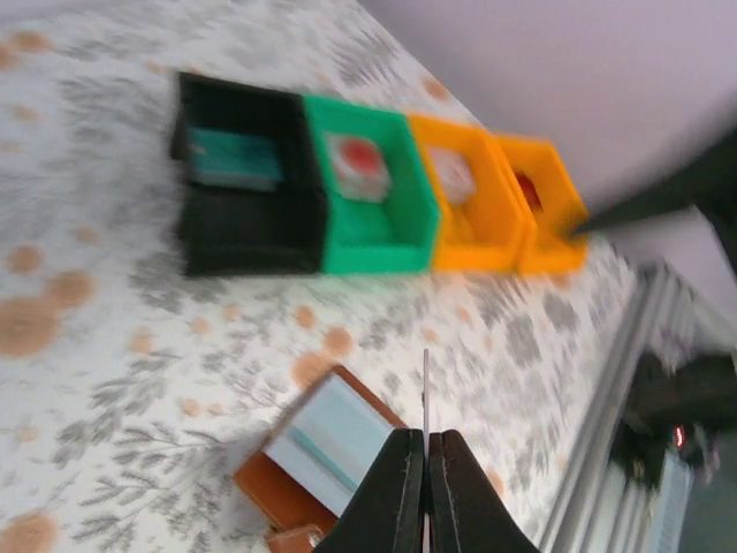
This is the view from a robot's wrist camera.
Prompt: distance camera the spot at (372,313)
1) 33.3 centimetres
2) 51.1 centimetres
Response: 2)

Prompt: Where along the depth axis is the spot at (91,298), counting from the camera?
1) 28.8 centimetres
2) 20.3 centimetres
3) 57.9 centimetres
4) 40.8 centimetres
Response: 4)

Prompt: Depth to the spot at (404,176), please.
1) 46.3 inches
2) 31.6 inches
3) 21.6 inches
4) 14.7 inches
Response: 3)

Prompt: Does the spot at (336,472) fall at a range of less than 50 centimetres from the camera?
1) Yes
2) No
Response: 1)

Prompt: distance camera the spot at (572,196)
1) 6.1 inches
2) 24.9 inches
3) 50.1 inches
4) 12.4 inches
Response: 2)

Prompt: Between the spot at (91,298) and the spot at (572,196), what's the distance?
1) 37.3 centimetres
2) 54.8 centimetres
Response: 2)

